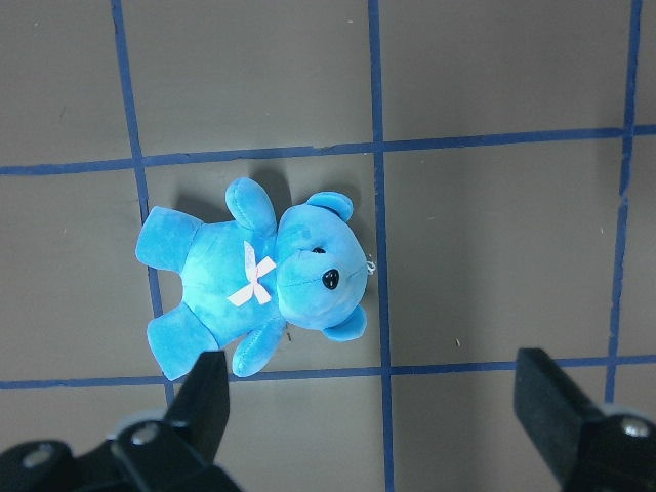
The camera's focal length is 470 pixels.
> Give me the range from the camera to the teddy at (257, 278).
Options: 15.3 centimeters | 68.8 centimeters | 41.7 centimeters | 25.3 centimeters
41.7 centimeters
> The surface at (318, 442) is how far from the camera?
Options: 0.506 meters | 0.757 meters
0.506 meters
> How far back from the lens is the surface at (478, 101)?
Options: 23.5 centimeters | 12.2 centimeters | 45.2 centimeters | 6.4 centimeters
45.2 centimeters
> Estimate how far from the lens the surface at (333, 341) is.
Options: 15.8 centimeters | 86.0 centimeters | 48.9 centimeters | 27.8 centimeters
48.9 centimeters
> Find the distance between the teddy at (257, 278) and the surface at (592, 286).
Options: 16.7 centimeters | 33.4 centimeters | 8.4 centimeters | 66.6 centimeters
33.4 centimeters
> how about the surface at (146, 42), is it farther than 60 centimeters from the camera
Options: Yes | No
No
